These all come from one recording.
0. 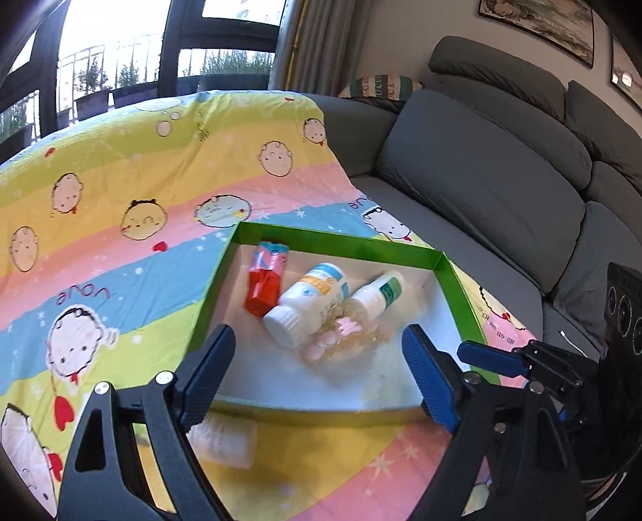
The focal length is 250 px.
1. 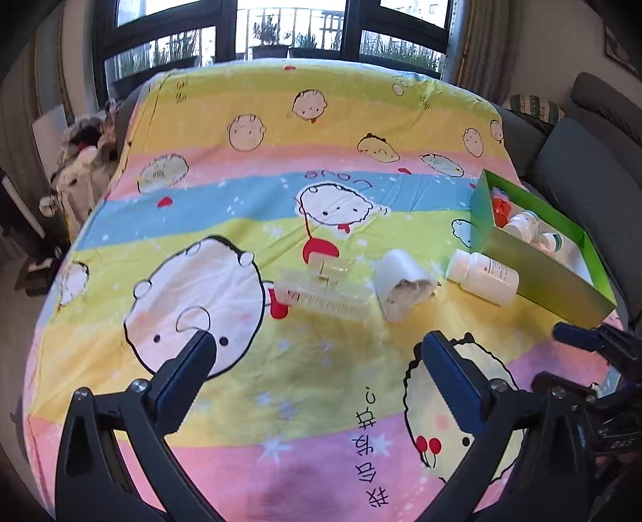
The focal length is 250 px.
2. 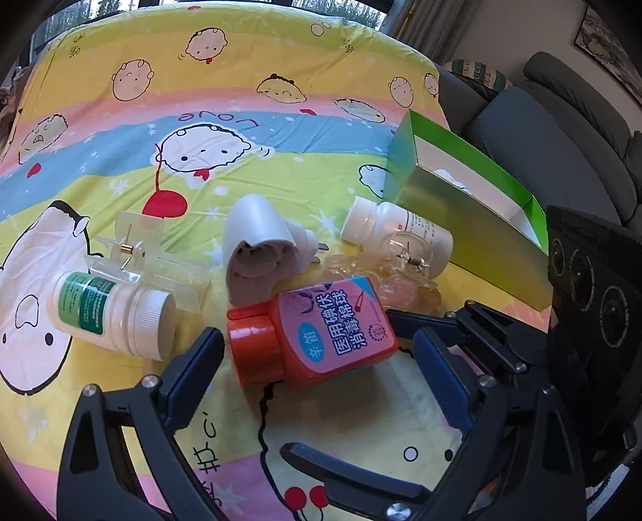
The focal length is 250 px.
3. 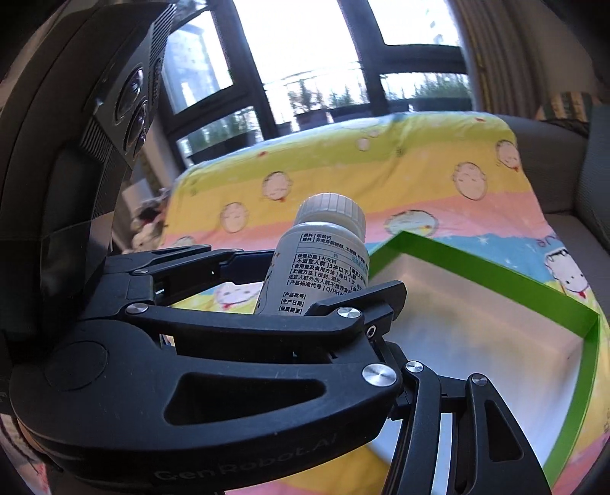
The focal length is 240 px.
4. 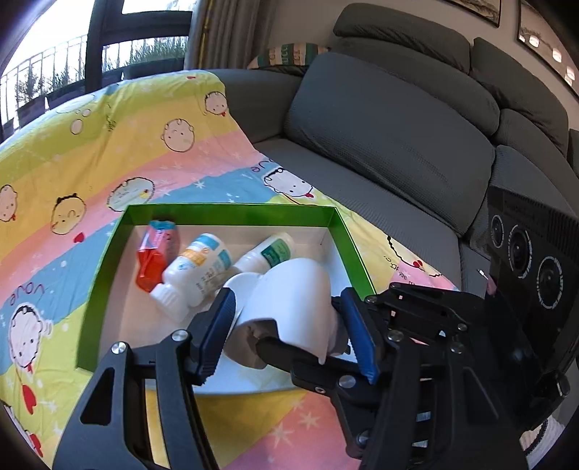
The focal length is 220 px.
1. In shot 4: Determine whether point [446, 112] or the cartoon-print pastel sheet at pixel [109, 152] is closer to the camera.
the cartoon-print pastel sheet at pixel [109, 152]
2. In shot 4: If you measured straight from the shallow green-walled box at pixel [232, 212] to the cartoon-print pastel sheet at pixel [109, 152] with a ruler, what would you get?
around 34.3 centimeters
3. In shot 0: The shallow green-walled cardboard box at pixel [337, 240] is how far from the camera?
around 29.7 centimeters
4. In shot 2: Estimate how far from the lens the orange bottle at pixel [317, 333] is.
around 11.1 centimeters
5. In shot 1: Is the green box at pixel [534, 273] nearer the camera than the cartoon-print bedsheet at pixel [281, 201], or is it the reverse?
the green box
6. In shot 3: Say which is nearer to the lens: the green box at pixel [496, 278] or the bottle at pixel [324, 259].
the bottle
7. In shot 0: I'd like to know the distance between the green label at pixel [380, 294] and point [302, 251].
around 10.9 centimeters
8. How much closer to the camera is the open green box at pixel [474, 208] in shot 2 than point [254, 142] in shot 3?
102.6 centimeters
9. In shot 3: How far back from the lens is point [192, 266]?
around 10.0 centimeters
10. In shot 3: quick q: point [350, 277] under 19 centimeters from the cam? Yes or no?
yes
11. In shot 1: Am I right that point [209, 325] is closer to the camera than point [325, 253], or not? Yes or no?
yes
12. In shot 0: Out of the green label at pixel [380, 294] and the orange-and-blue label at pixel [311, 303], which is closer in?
the orange-and-blue label
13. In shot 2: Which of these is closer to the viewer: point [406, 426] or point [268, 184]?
point [406, 426]
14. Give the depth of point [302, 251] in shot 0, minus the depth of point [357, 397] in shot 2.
17.9 centimeters
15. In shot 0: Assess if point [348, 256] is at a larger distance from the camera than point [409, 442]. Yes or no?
yes
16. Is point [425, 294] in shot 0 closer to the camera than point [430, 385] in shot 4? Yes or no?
no
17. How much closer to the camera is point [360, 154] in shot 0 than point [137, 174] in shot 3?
39.9 centimeters
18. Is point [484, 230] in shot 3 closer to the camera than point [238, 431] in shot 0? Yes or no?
no
